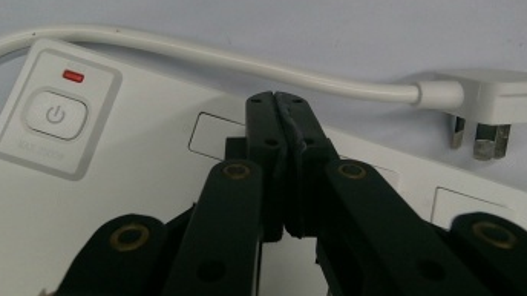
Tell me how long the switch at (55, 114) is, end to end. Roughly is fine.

Probably 0.02 meters.

